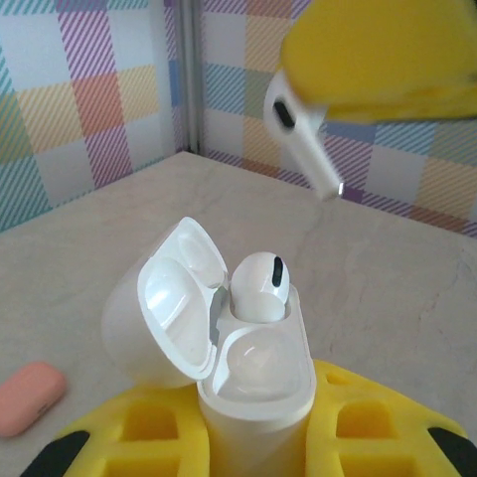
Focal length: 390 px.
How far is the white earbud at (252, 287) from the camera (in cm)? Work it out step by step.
Real size ≈ 1.4 cm
Edges: (231, 287), (288, 287)
Size in pixels = 288 - 231 = 57 px
Distance = focal length · real size / size in pixels = 390 · 1.4 / 57 = 9.6 cm
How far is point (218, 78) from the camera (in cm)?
76.5
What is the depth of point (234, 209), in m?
0.611
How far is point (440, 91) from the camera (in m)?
0.080
